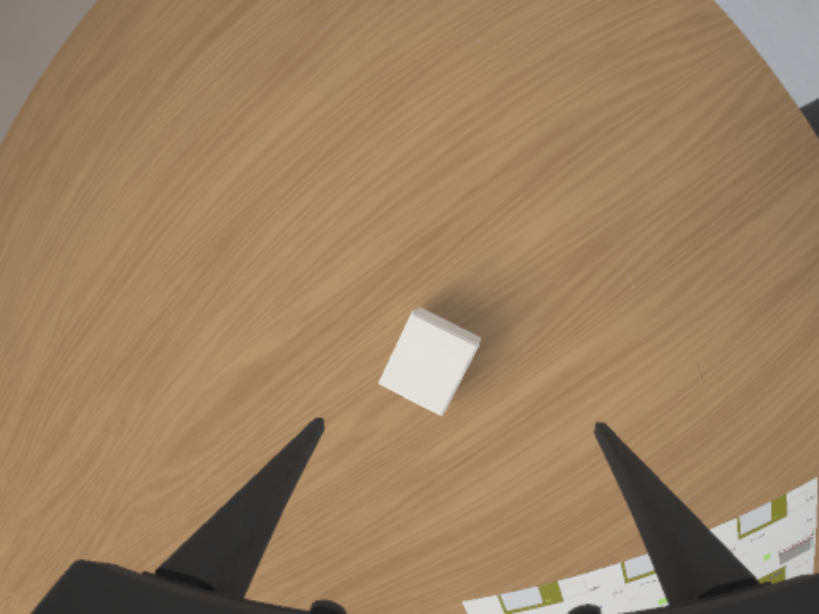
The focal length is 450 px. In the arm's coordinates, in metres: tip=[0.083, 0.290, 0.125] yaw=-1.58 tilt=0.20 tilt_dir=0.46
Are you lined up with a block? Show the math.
Block: at (429, 360)
Where the gripper would land: (475, 369)
Gap right in the image ≈ -0.018 m
Gap up in the image ≈ 0.008 m
Image right, in the arm's axes = (cos(yaw), sin(yaw)) = (cos(-1.58), sin(-1.58)) = (-0.009, -1.000)
Image up, in the arm's axes = (-sin(yaw), cos(yaw)) = (1.000, -0.009)
Move = gap right × image right + gap up × image up = -0.018 × (-0.009, -1.000) + 0.008 × (1.000, -0.009) = (0.008, 0.018) m
Goal = tip + move = (0.083, 0.290) + (0.008, 0.018) = (0.091, 0.308) m
Length of the move = √(0.008² + 0.018²) = 0.01970 m
Lined up (within 0.02 m)? 0.01970 < 0.02, so yes
